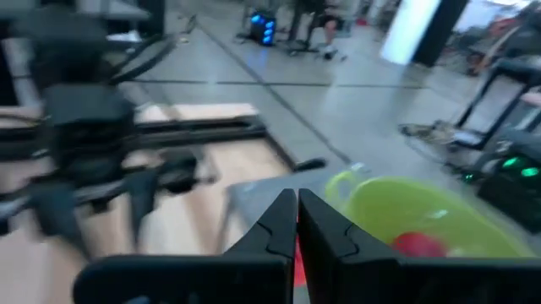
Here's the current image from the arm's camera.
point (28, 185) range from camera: 202mm
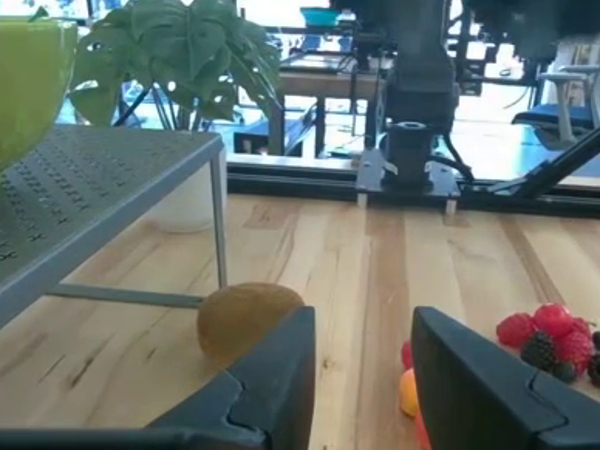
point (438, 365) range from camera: 86mm
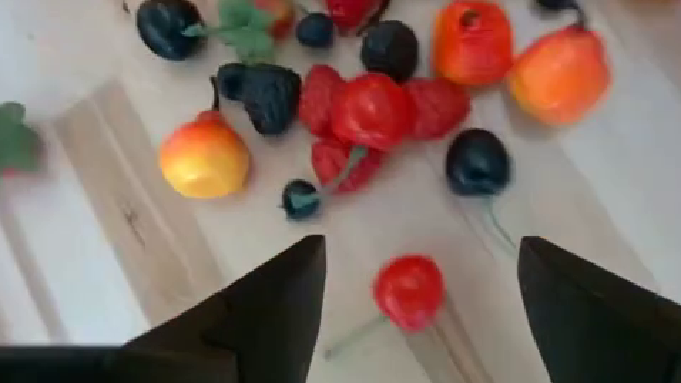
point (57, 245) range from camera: 215mm
